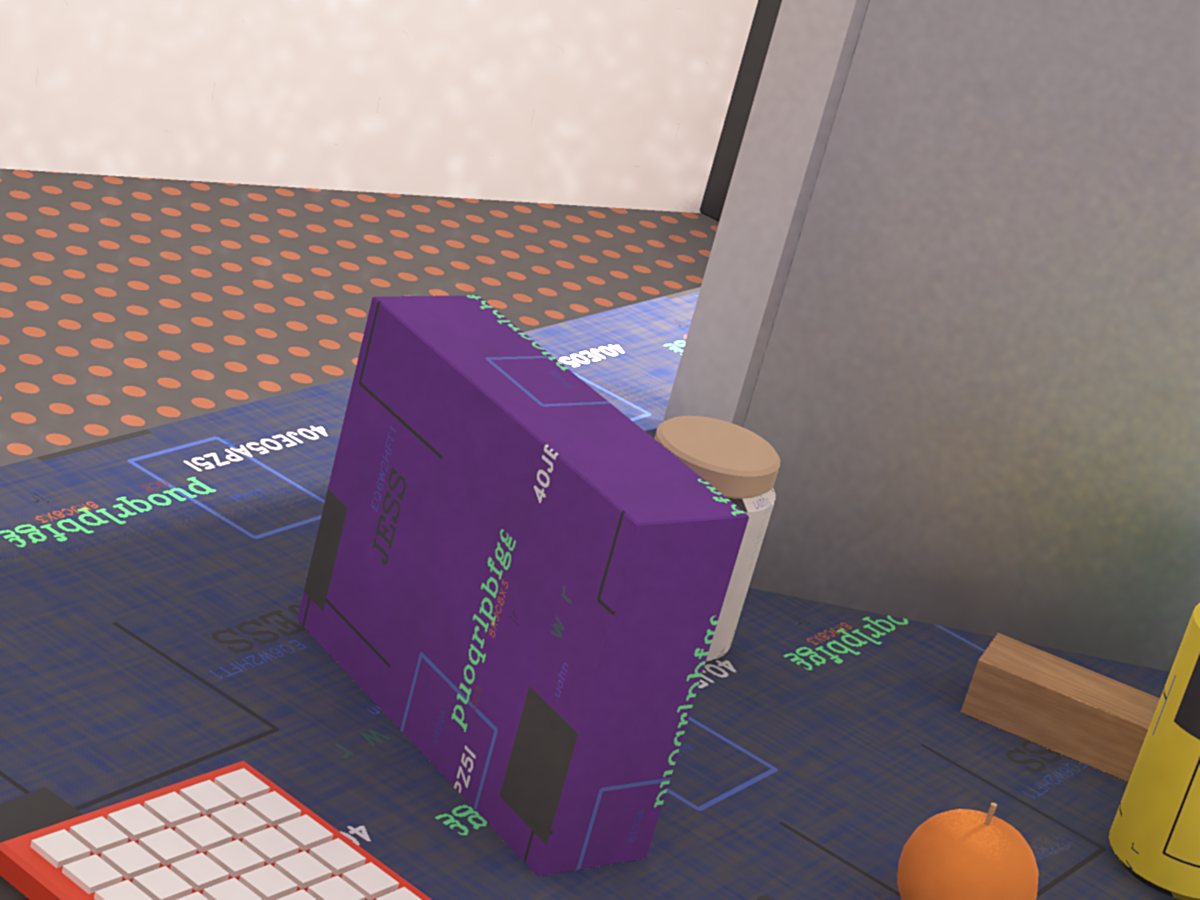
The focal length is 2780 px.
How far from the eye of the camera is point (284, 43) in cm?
383.8

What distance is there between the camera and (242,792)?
44.44 inches

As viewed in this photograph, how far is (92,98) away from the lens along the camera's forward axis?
3745mm

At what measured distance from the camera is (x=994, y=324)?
4.613 feet

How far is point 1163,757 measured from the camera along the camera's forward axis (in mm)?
1259

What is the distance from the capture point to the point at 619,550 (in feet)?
3.614

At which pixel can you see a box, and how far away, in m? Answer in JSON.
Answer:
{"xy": [518, 579], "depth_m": 1.159}

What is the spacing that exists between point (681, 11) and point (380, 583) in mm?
2960

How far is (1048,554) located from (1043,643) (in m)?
0.053

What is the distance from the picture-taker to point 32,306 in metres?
3.344

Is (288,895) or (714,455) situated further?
(714,455)

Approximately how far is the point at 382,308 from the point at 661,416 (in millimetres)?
433

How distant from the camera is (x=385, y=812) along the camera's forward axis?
1174 millimetres

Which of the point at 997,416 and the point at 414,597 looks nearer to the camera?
the point at 414,597

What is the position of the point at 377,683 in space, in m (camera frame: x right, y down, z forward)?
(-0.100, 0.105, 1.251)

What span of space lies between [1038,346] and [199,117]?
2.573m

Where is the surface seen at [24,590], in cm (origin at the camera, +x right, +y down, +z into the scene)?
(-26.3, 6.4, 126.8)
